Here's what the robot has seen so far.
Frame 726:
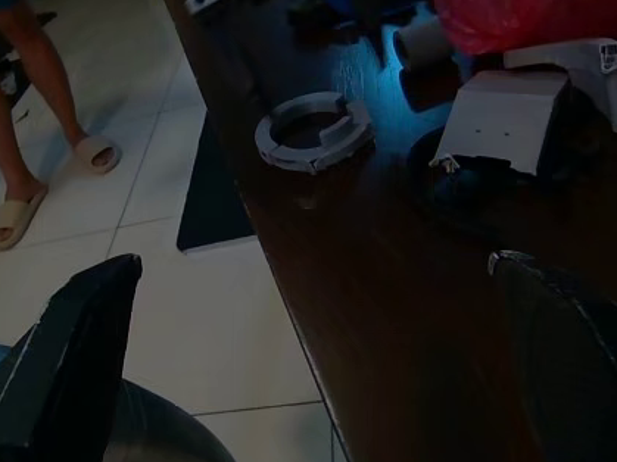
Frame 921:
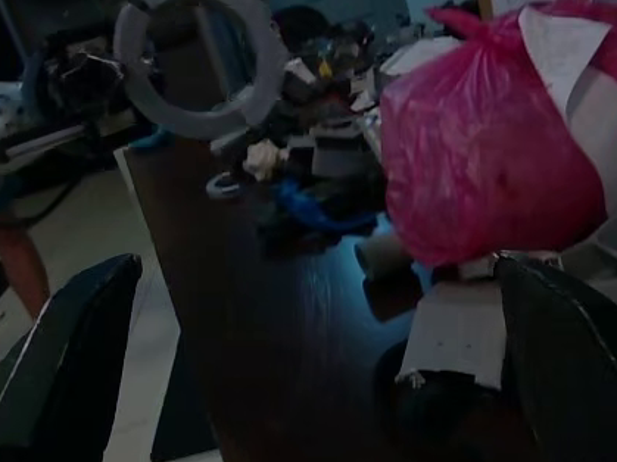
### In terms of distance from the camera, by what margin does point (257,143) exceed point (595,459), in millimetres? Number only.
668

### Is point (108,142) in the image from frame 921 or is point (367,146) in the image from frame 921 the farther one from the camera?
point (367,146) in the image from frame 921

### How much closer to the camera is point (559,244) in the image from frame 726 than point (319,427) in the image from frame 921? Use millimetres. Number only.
55

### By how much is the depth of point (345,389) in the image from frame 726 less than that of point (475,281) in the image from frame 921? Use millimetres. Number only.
114

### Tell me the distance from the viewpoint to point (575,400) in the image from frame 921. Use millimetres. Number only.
85

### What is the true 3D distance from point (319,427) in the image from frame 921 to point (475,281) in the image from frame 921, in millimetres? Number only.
125

